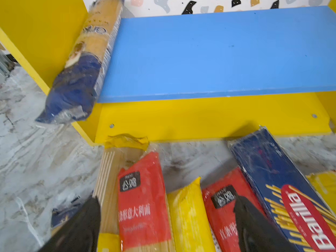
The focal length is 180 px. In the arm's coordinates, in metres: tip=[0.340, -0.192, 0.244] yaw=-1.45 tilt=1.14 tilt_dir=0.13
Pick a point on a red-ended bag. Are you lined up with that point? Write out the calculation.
Red-ended bag: at (143, 202)
Spot straight below the gripper: (169, 239)
Error right in the picture ≈ -0.034 m
Error up in the picture ≈ 0.039 m
Picture right, in the arm's axes = (cos(yaw), sin(yaw)) = (cos(-1.45), sin(-1.45)) = (0.121, -0.993)
Picture up, in the arm's axes = (-sin(yaw), cos(yaw)) = (0.993, 0.121)
Move = error right * picture right + error up * picture up = -0.034 * (0.121, -0.993) + 0.039 * (0.993, 0.121) = (0.035, 0.038) m
Goal = tip + move = (0.340, -0.192) + (0.035, 0.038) = (0.375, -0.154) m
Length of the move = sqrt(0.035^2 + 0.038^2) = 0.052 m
Lined up (within 0.02 m)? 0.052 >= 0.02, so no
